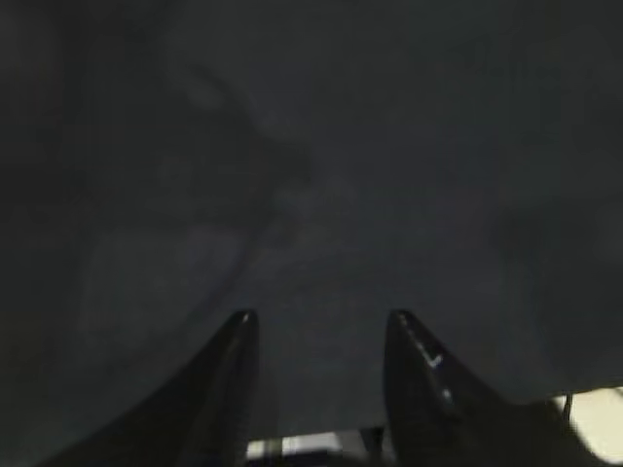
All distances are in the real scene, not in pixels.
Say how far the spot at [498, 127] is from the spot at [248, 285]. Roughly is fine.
15 cm
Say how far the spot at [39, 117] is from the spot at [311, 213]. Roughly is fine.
13 cm
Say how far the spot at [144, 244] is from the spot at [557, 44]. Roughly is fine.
23 cm
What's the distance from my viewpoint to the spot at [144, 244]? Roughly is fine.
23 cm
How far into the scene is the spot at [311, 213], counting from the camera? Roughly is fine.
24 cm
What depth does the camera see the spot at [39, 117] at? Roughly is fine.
22 cm
